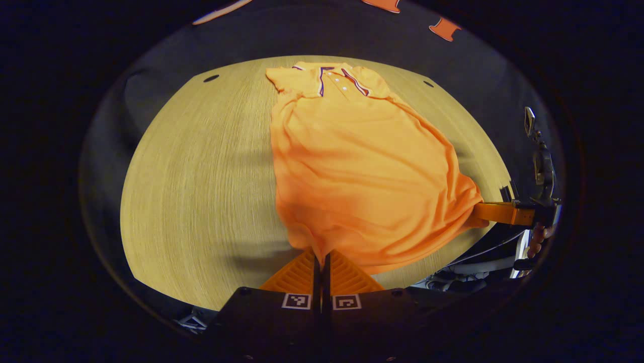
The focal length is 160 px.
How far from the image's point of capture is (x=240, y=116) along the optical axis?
24.3 cm

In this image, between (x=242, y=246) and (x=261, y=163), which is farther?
(x=261, y=163)

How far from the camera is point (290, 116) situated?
9.54 inches

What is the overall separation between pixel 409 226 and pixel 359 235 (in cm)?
7.2

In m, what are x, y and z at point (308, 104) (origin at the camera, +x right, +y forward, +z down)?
(-0.026, 0.264, -0.170)

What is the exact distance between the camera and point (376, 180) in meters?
0.200

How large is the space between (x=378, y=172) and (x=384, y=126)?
0.115 meters

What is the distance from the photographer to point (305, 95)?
10.79 inches

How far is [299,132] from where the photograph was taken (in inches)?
8.80

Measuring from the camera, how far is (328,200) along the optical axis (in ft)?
0.605

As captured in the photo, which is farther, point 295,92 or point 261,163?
point 295,92

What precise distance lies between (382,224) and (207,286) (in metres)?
0.241

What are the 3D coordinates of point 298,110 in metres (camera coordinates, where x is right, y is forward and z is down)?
(-0.042, 0.253, -0.148)

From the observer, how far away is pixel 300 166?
0.202 m

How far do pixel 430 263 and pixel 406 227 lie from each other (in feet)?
0.271

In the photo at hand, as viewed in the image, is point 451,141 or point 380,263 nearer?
point 380,263

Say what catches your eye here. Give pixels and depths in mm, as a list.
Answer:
- orange polo shirt (362,161): 212 mm
- wooden table (201,166): 196 mm

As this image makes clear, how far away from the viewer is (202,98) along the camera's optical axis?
0.274 m
